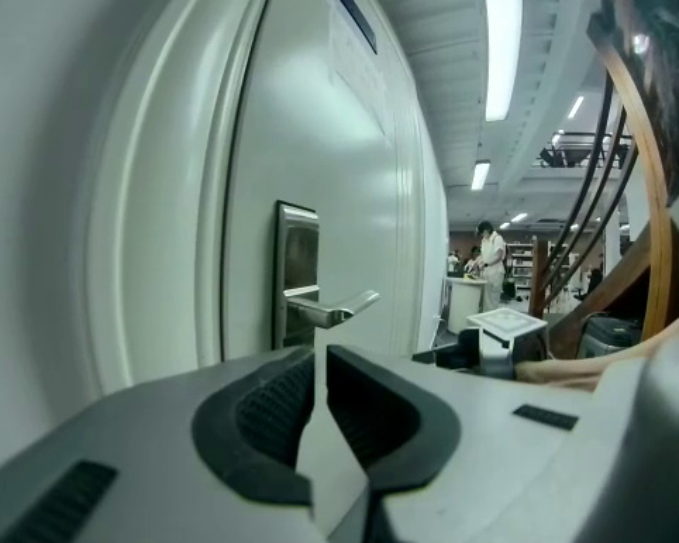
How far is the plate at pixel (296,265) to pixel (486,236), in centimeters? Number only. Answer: 326.8
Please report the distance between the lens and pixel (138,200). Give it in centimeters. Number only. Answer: 9.3
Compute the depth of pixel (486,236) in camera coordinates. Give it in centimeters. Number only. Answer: 268.7
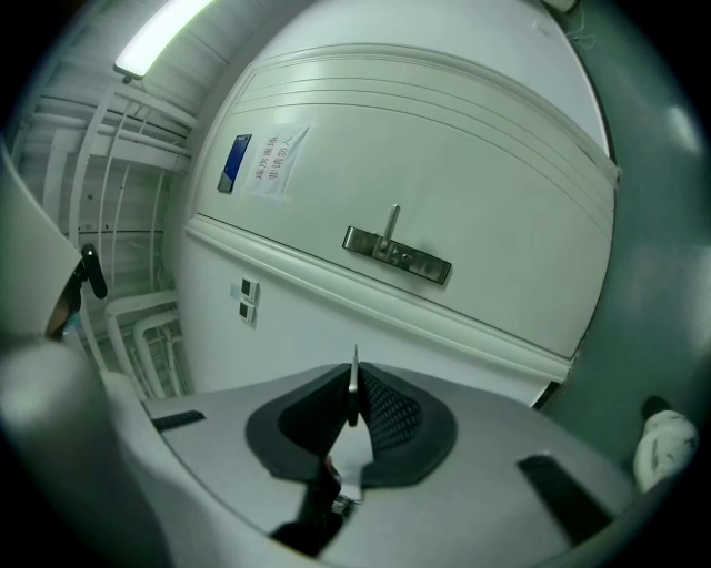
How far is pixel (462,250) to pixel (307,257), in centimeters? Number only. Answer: 49.1
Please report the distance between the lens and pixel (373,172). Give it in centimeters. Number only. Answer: 46.0
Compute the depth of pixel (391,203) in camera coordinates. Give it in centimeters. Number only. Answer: 46.5
